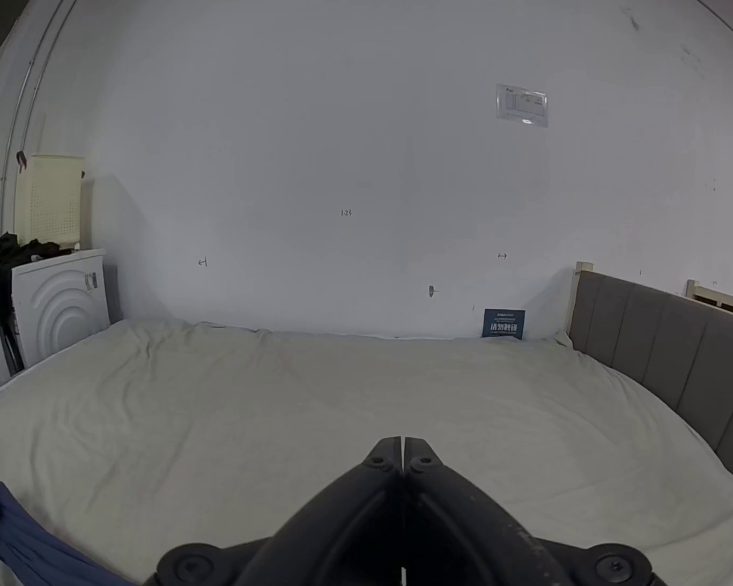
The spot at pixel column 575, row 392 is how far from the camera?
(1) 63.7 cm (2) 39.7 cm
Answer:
1
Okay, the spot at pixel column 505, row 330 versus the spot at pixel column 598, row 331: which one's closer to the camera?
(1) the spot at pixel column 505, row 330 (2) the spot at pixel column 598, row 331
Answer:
2
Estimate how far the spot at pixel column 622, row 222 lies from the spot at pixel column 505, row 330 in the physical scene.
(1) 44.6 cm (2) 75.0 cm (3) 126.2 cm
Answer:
2
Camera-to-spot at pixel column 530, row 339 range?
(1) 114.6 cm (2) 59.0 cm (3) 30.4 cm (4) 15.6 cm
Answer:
1
